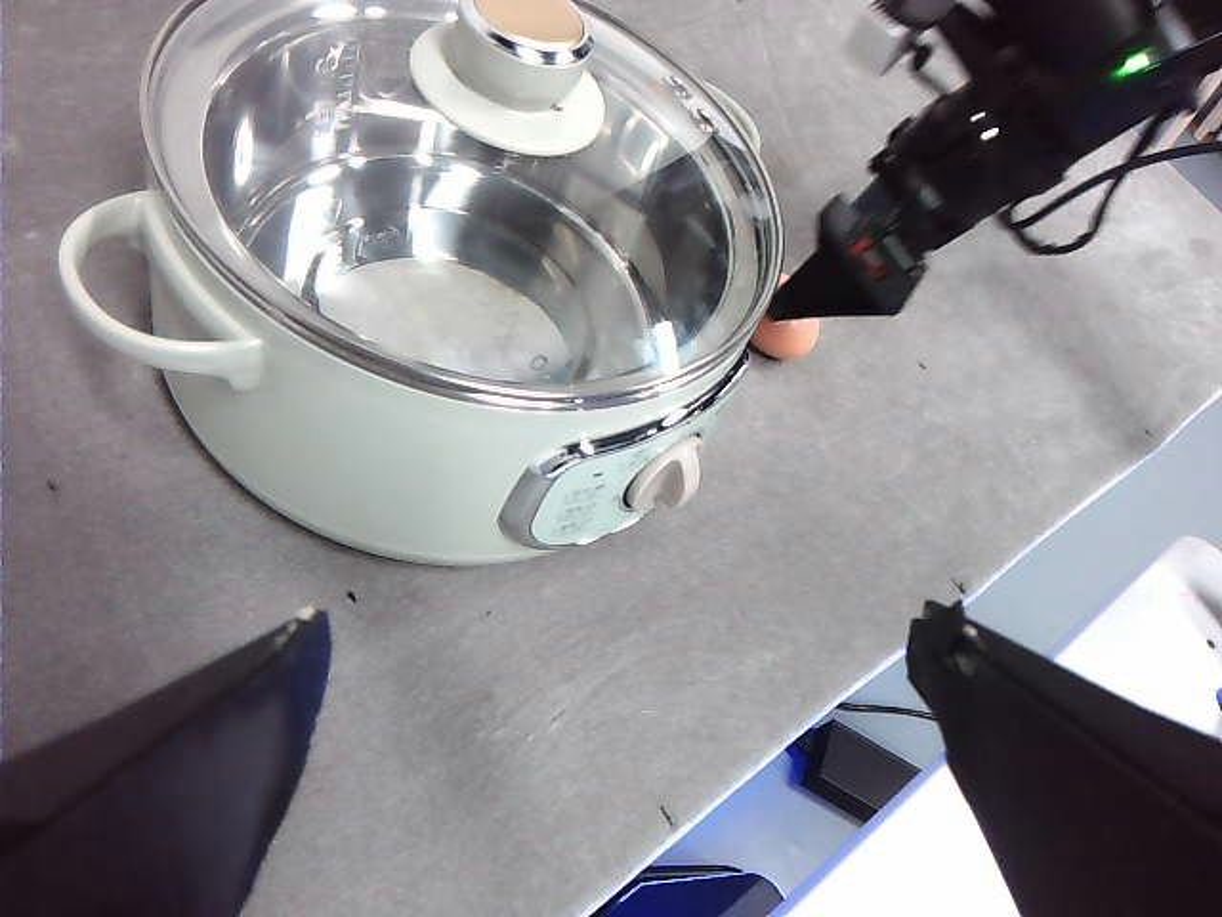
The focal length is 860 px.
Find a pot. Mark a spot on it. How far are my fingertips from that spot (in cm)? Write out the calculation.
Where the fingertips would meet: pixel (624, 634), depth ≈ 13.3 cm
Pot: pixel (430, 325), depth ≈ 43.5 cm
Forward = object depth - fingertip depth = 43.5 - 13.3 = 30.2 cm
Right of the fingertips ≈ -9.8 cm
Down from the fingertips ≈ -9.4 cm
Distance = √(forward² + right² + down²) = √(30.2² + (-9.8)² + (-9.4)²) = 33.1 cm
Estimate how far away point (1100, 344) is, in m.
0.660
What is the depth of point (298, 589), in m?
0.355
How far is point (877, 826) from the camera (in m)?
0.394
